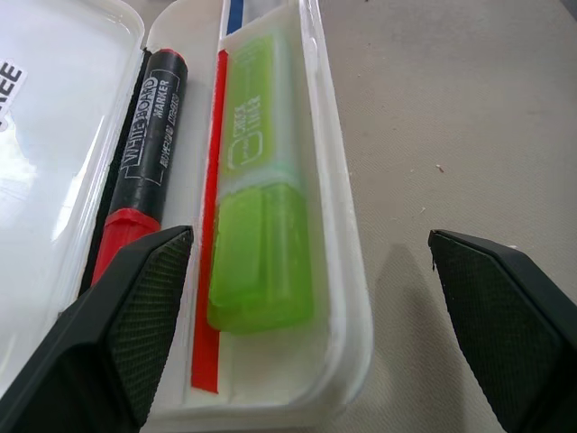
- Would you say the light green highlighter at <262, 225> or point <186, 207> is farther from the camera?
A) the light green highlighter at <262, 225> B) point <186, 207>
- B) point <186, 207>
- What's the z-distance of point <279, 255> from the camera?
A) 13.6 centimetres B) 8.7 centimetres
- B) 8.7 centimetres
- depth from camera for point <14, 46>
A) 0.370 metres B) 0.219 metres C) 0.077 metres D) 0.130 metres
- D) 0.130 metres
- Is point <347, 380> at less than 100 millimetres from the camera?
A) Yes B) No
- A) Yes
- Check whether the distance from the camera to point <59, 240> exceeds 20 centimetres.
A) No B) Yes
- A) No
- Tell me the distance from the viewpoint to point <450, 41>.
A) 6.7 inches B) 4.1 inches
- A) 6.7 inches
